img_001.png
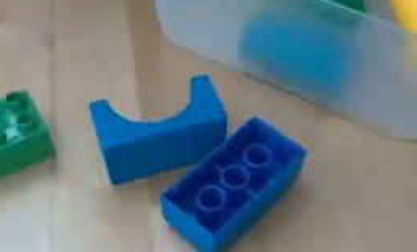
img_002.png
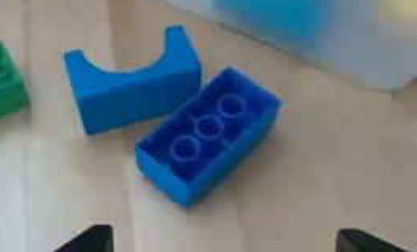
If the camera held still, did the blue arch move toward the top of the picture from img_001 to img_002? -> yes
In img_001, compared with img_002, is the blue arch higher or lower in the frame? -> lower
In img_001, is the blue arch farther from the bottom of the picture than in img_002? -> no
